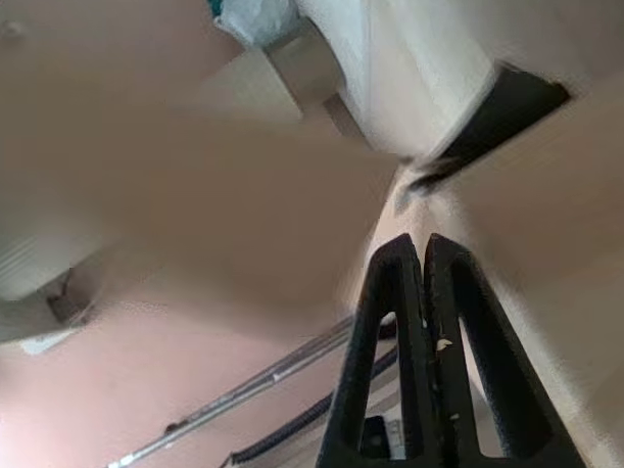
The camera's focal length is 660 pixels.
distance from camera to point <535, 295>? Report lengths in feet.
Approx. 0.4 feet.
Where along the depth axis is point <91, 346>, counting from the camera? Report lengths in feet.
Approx. 5.1 feet.
Measure the straight-line distance from point <535, 295> to point <124, 395>. Report lengths in feet.
Approx. 5.0 feet.
Of the two, point <96, 17> and point <555, 331>, which is closest to the camera?
Point <555, 331>.
